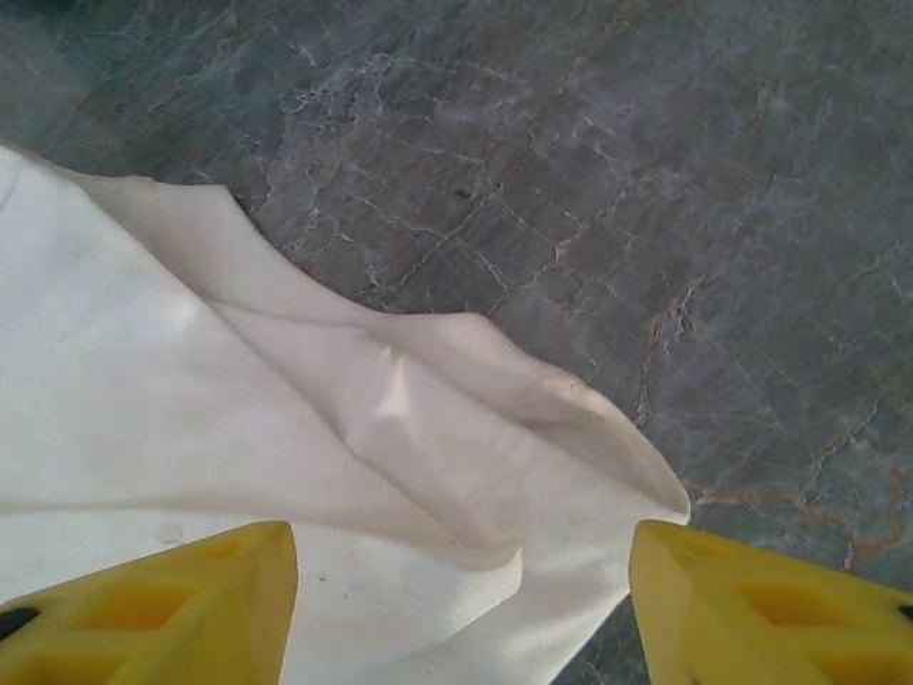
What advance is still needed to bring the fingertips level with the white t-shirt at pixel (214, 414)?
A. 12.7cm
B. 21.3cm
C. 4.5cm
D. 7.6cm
D
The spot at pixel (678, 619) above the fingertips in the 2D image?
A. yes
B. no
B
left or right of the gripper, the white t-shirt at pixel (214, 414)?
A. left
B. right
A
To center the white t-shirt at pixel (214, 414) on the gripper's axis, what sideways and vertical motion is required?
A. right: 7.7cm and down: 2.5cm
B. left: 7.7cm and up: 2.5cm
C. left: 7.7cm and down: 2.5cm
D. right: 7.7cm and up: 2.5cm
C
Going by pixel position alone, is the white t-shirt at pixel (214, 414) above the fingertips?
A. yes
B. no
A
